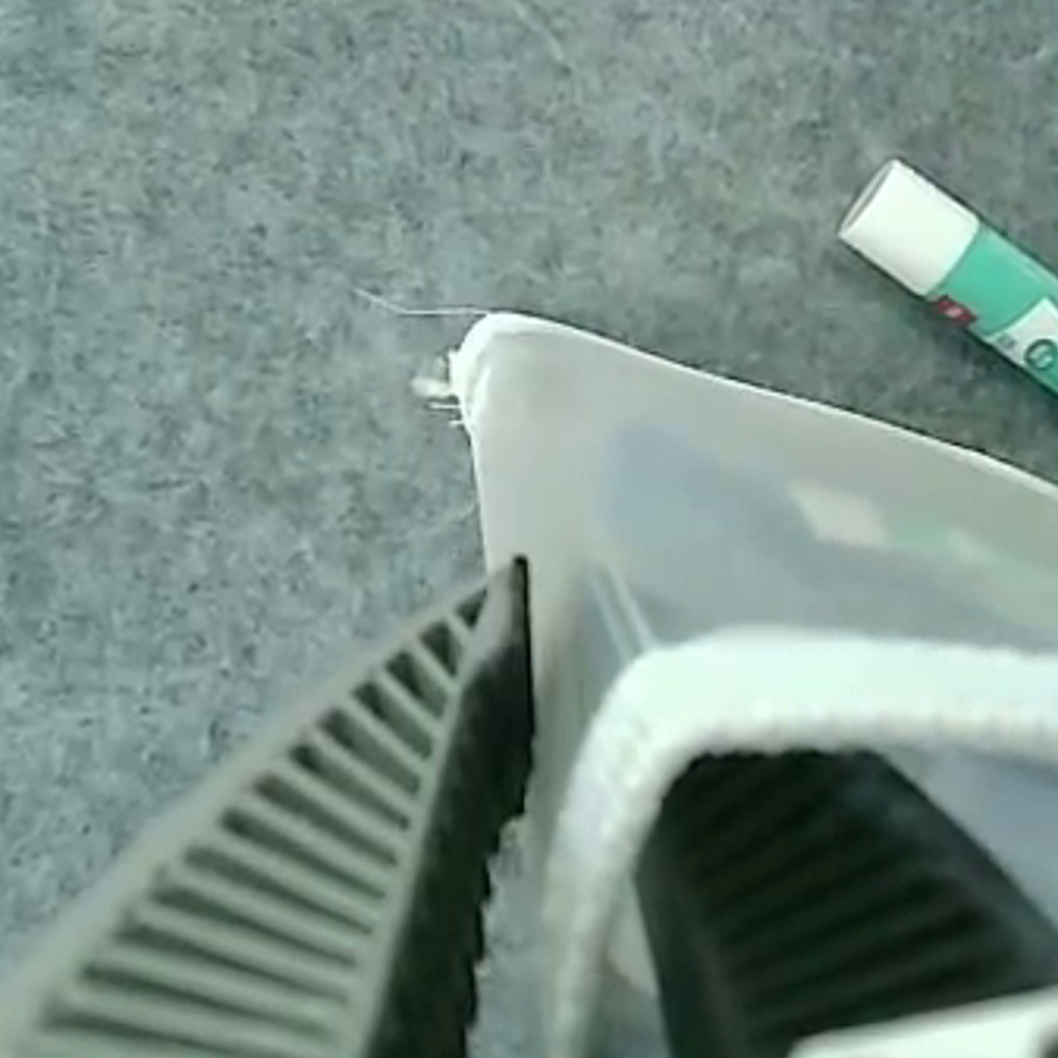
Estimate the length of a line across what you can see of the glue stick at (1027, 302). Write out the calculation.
Real span: about 1.8 cm
Opposite edges: (993, 350), (1050, 271)
Apparent span = sqrt((1050 - 993)^2 + (350 - 271)^2) = 97 px
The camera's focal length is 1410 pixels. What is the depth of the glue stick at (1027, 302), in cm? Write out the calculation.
Distance from the camera = focal length * real span / apparent span = 1410 * 1.8 / 97 = 26.2 cm
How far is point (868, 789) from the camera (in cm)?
9.7
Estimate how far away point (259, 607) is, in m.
0.260
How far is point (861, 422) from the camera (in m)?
0.267
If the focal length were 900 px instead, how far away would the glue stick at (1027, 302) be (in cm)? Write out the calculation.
Distance from the camera = focal length * real span / apparent span = 900 * 1.8 / 97 = 16.7 cm
